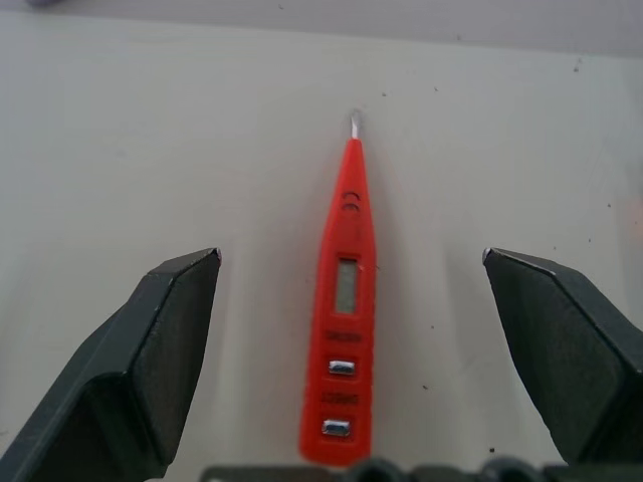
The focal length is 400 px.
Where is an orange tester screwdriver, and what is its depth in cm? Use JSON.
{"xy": [336, 417], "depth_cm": 9.3}
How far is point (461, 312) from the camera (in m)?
0.12
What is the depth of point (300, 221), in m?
0.13
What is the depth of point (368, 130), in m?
0.15
